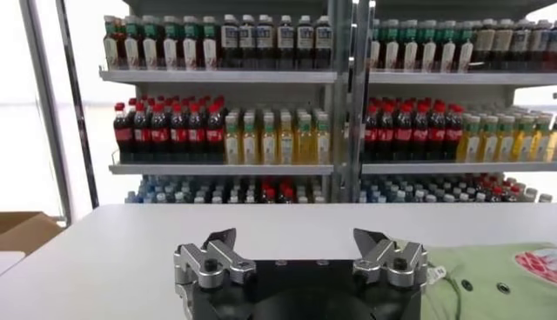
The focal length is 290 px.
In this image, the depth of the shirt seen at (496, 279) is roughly 40.2 cm.
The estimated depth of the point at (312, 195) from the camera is 127.2 cm.
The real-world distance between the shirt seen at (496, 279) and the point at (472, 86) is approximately 137.5 cm.
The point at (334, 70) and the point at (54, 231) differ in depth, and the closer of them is the point at (334, 70).
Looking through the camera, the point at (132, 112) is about 111.7 cm away.
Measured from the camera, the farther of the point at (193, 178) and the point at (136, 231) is the point at (193, 178).
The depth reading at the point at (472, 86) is 145.9 cm.
